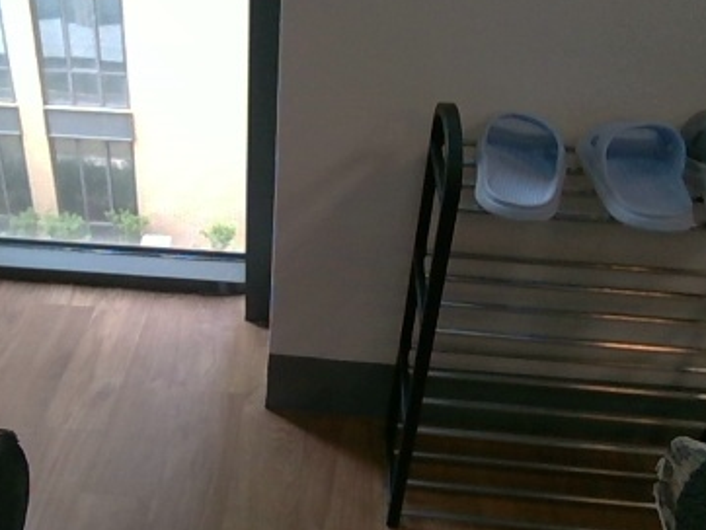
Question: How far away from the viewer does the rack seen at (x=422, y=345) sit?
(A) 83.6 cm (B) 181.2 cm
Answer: A

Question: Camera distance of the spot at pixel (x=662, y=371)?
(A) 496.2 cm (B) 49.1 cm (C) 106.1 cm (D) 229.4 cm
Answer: C

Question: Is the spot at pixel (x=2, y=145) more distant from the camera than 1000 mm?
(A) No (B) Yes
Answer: B

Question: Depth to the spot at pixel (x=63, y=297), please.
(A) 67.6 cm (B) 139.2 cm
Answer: B

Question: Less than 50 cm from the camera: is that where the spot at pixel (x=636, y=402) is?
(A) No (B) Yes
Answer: A

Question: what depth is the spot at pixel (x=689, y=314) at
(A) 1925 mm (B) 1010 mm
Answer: B

